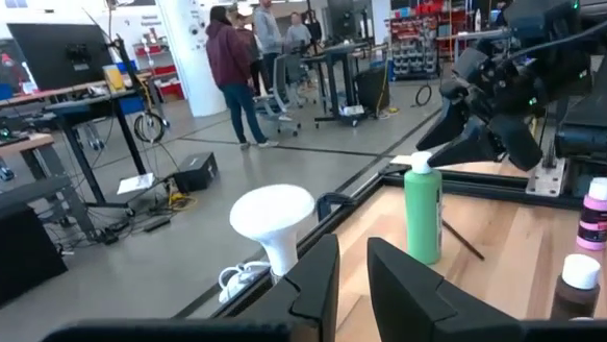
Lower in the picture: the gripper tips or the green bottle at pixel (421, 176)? The gripper tips are lower in the picture.
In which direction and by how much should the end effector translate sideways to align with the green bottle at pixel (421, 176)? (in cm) To line the gripper up with the green bottle, it needs to move 12.0 centimeters to the right.
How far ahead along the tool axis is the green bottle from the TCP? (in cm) To be level with the green bottle, the gripper must still advance 32.8 centimeters.
